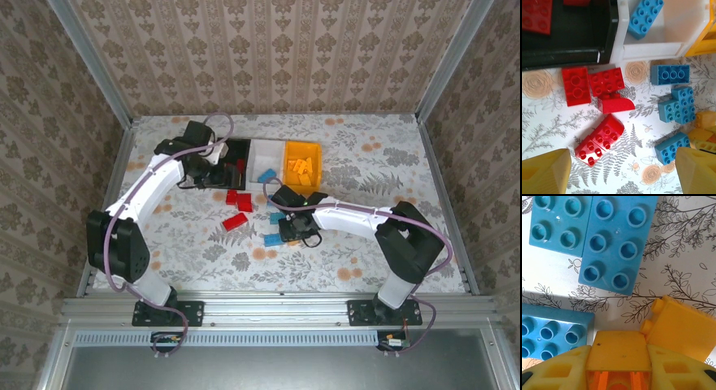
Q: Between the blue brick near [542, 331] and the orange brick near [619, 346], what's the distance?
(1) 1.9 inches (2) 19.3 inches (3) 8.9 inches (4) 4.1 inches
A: (1)
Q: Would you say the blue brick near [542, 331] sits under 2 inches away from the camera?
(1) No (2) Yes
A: (1)
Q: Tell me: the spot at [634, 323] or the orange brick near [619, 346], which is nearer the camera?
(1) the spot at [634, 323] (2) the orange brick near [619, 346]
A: (2)
